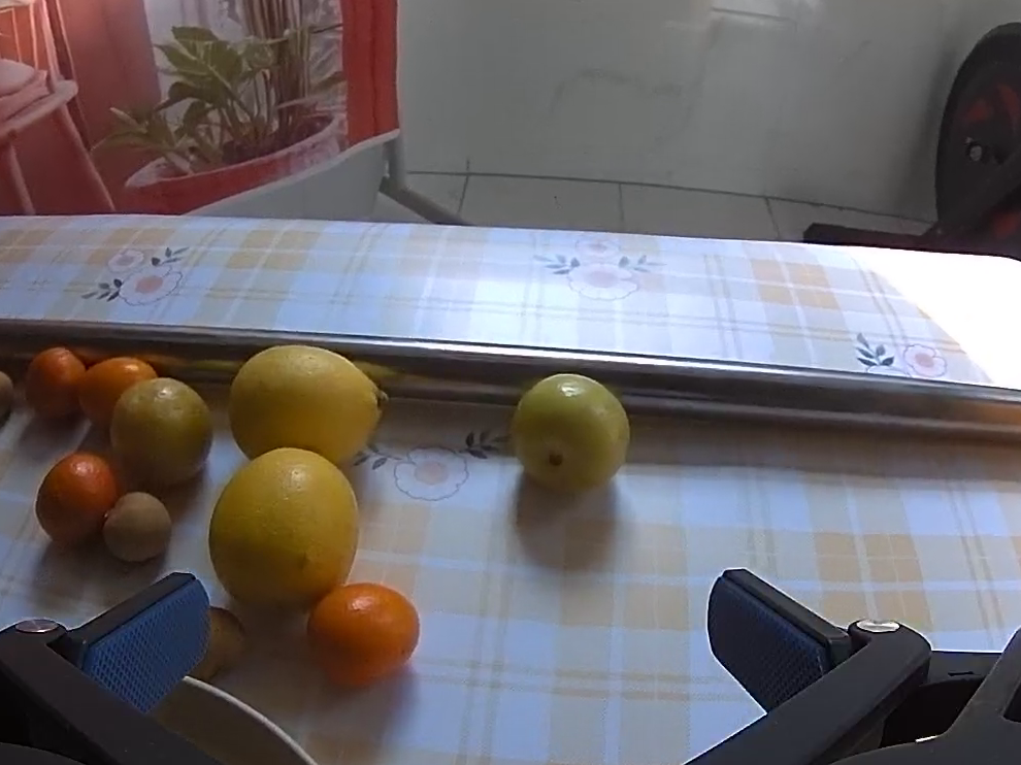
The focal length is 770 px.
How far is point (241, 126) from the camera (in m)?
1.031
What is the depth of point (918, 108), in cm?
122.2
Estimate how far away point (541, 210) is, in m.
1.402
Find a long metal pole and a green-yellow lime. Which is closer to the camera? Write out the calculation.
Long metal pole: pixel (494, 373), depth ≈ 34.2 cm
Green-yellow lime: pixel (569, 432), depth ≈ 29.8 cm
Depths: 29.8 < 34.2
Closer to the camera: green-yellow lime
